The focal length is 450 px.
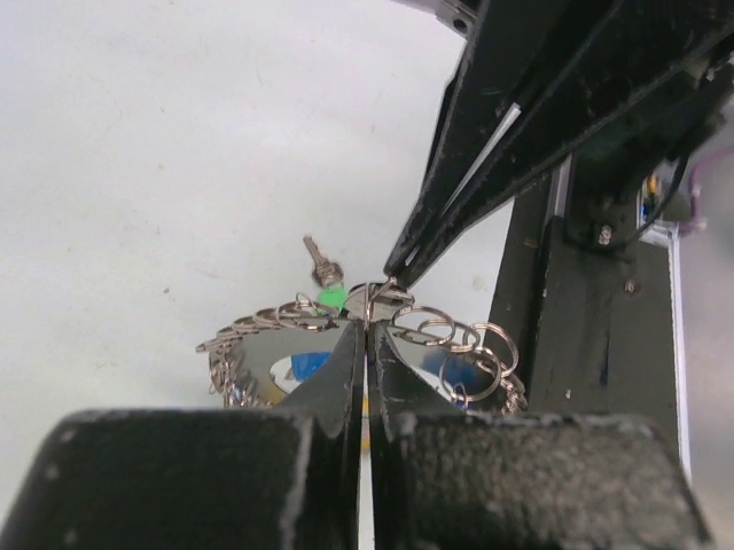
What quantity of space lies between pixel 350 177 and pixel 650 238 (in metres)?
0.308

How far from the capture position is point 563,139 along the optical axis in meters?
0.115

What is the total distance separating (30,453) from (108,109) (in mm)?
324

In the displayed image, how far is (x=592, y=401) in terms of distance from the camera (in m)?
0.347

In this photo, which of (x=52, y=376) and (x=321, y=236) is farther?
(x=321, y=236)

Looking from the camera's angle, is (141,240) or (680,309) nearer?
(141,240)

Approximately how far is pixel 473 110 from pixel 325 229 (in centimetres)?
29.0

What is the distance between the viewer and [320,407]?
8.0 cm

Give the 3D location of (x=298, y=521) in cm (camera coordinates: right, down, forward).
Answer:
(-0.6, 1.9, 3.5)

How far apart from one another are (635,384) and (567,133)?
32.1 cm

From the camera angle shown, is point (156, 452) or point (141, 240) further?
point (141, 240)

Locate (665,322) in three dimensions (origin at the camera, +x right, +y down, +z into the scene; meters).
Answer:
(0.263, 0.039, 0.396)

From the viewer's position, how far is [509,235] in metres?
0.436

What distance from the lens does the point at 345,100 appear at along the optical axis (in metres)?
0.497

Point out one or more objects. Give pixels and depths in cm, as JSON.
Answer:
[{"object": "green-headed key", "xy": [326, 282], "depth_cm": 36.8}]

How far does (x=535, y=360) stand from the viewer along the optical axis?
1.183 ft

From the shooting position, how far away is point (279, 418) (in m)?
0.035

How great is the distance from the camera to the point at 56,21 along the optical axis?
1.624 feet
